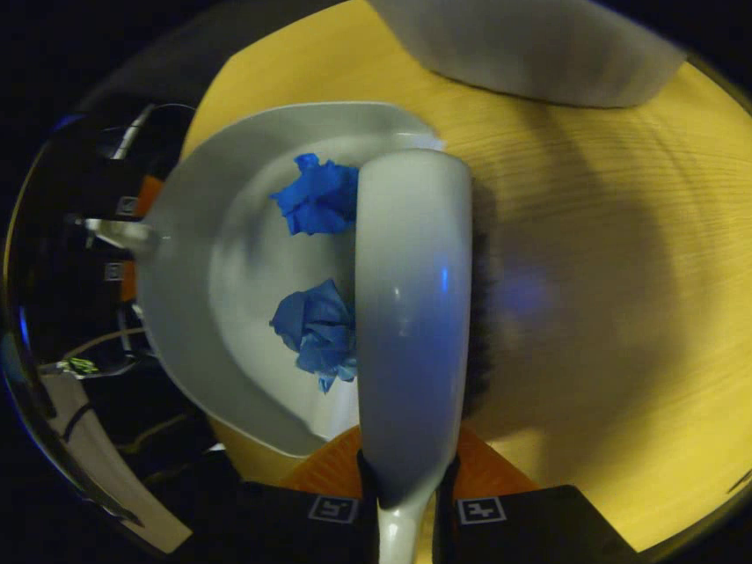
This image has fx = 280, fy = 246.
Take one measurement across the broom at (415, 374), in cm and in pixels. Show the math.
True span ≈ 3.5 cm
Opposite edges: (358, 374), (464, 374)
Apparent span = 464 - 358 = 106 px
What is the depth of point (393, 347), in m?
0.08
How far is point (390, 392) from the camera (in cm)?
8.5
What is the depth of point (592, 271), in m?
0.10
